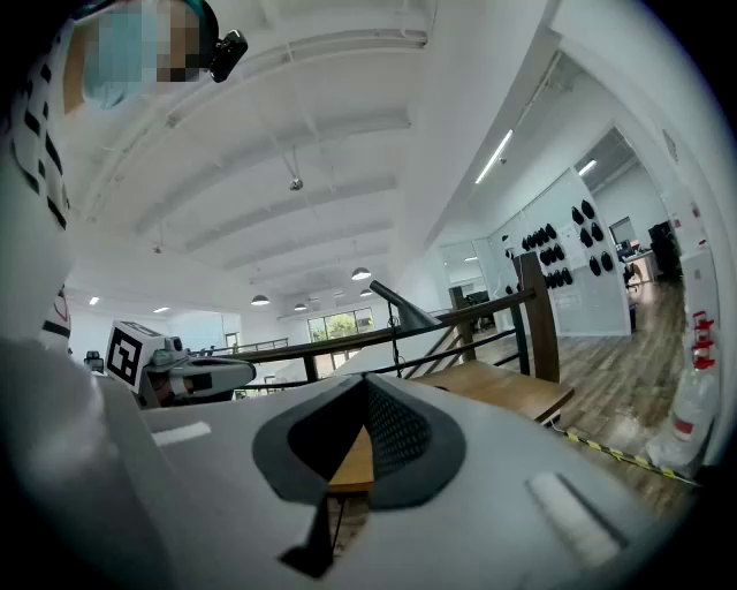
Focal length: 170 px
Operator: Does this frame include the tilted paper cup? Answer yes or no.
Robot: No
